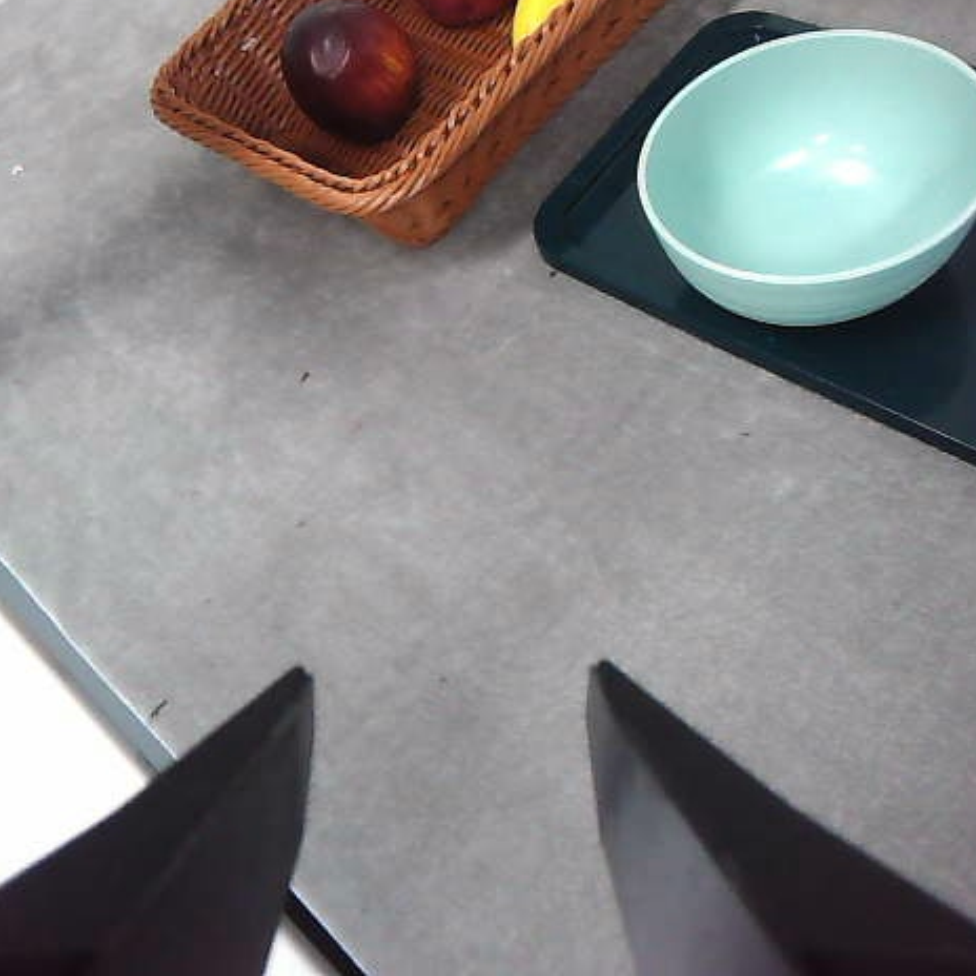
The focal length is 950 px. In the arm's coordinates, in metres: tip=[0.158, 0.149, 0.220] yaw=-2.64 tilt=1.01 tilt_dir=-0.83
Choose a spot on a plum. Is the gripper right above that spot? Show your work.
Plum: pixel (352, 68)
Spot straight below the gripper: (680, 933)
Offset right in the image ≈ -0.094 m
Offset up in the image ≈ 0.367 m
Image right, in the arm's axes = (cos(yaw), sin(yaw)) = (cos(-2.64), sin(-2.64)) = (-0.877, -0.481)
Image up, in the arm's axes = (-sin(yaw), cos(yaw)) = (0.481, -0.877)
Move = offset right × image right + offset up × image up = -0.094 × (-0.877, -0.481) + 0.367 × (0.481, -0.877) = (0.259, -0.277) m
Goal = tip + move = (0.158, 0.149) + (0.259, -0.277) = (0.417, -0.128) m
Length of the move = √(0.259² + (-0.277)²) = 0.379 m
Lined up (within 0.02 m)? 0.379 ≥ 0.02, so no
